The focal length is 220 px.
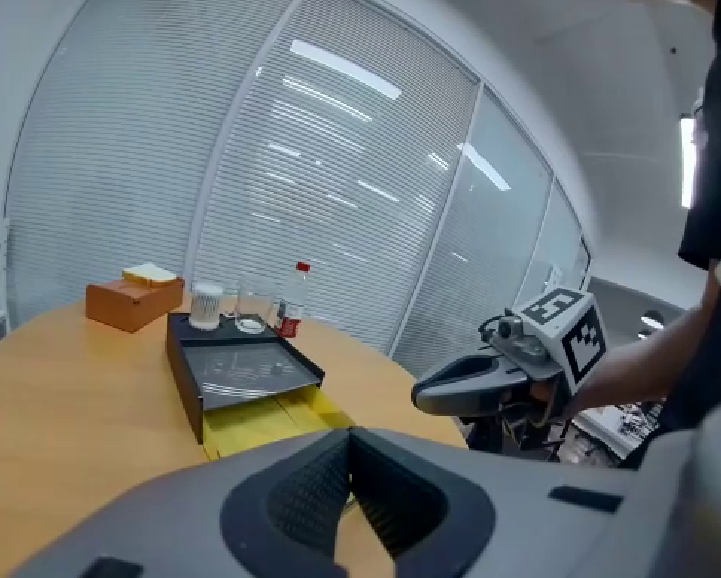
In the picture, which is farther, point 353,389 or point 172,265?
point 172,265

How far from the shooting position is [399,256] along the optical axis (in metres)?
1.15

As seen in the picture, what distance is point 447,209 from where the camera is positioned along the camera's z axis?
1176 mm

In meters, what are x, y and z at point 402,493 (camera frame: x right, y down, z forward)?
(0.016, 0.069, 0.058)

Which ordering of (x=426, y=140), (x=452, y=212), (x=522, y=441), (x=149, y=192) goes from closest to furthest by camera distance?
1. (x=522, y=441)
2. (x=149, y=192)
3. (x=426, y=140)
4. (x=452, y=212)

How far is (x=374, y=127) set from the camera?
0.93 meters

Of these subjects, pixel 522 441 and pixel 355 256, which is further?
pixel 355 256

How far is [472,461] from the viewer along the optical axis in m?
0.06

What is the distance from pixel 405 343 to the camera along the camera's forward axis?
1.31 metres

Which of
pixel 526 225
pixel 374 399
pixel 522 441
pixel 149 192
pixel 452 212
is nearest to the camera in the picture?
pixel 522 441

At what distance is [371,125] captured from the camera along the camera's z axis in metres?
0.92

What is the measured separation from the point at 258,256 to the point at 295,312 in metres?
0.47

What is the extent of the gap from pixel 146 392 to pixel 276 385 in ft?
0.69

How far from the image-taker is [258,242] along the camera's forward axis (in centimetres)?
86.5

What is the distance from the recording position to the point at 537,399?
0.560 feet

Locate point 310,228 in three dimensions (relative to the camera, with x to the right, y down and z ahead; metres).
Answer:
(-0.211, -0.262, 0.939)

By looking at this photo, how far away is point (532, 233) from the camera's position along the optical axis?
1572 millimetres

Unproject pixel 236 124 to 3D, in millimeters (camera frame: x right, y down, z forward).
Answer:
(-472, -665, 715)

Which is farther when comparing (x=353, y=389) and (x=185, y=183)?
(x=185, y=183)

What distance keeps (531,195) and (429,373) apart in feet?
6.33

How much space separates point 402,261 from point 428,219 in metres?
0.26

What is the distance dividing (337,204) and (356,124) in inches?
15.07

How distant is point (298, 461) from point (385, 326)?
117.6 centimetres
